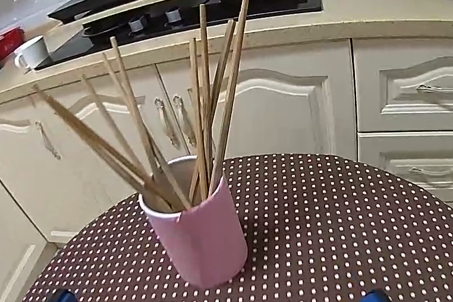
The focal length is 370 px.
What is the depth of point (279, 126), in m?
0.778
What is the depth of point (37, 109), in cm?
89.0
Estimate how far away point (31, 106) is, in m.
0.889
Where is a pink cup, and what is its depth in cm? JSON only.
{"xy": [205, 243], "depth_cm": 32.0}
